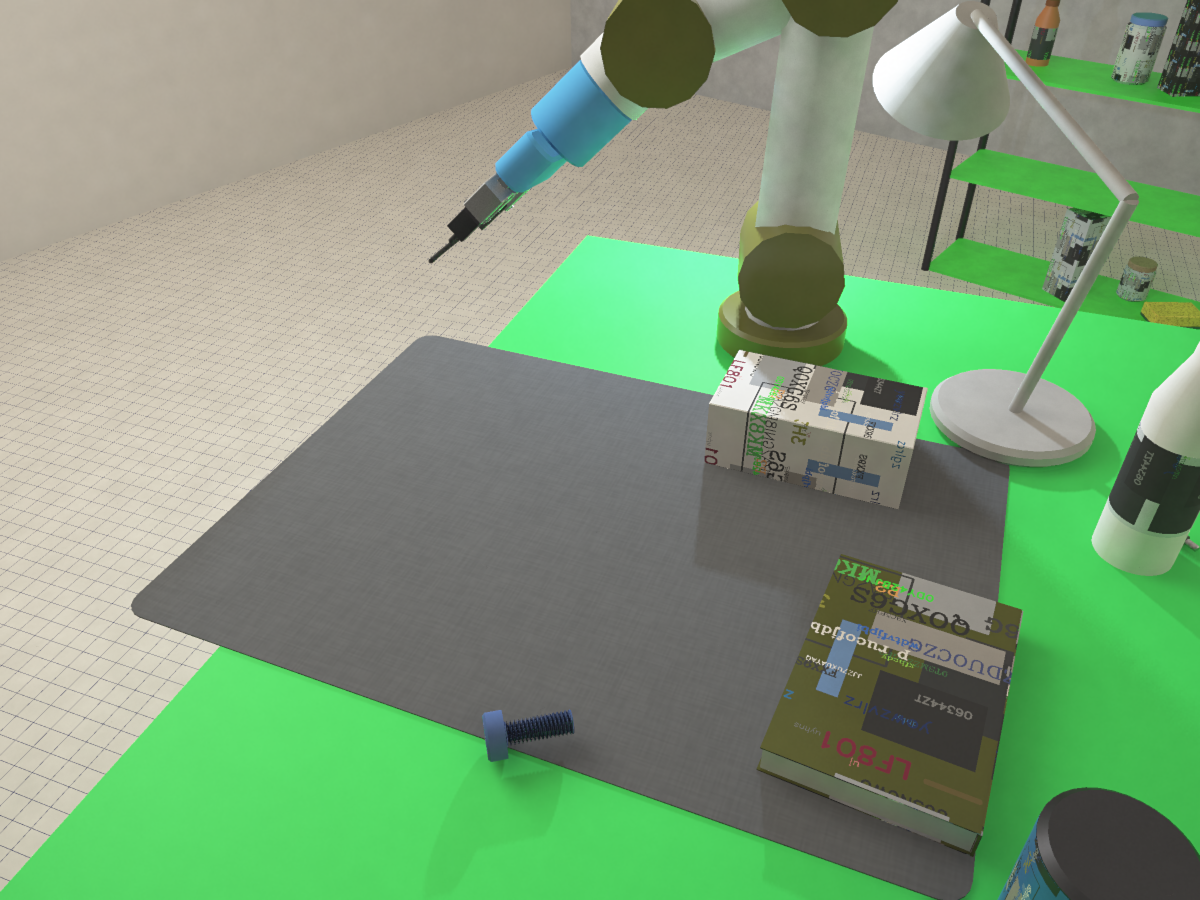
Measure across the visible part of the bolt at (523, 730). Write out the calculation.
Real span ≈ 5.6 cm
Edges: (485, 737), (573, 723)
Span in pixels = sqrt((573 - 485)^2 + (737 - 723)^2) = 89 px
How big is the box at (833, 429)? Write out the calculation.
Real span ≈ 17.0 cm
Edges: (711, 400), (913, 448)
Span in pixels = sqrt((913 - 711)^2 + (448 - 400)^2) = 208 px
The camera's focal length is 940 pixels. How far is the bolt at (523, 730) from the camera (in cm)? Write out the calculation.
Distance = focal length * real span / span in pixels = 940 * 5.6 / 89 = 59.1 cm
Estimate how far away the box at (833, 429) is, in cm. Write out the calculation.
Distance = focal length * real span / span in pixels = 940 * 17.0 / 208 = 76.8 cm
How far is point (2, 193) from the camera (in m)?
2.53
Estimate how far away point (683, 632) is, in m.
0.69
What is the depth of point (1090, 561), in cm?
74.8
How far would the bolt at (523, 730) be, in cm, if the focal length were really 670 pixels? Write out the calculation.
Distance = focal length * real span / span in pixels = 670 * 5.6 / 89 = 42.2 cm
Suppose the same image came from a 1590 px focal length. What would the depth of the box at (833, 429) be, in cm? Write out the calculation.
Distance = focal length * real span / span in pixels = 1590 * 17.0 / 208 = 130.0 cm
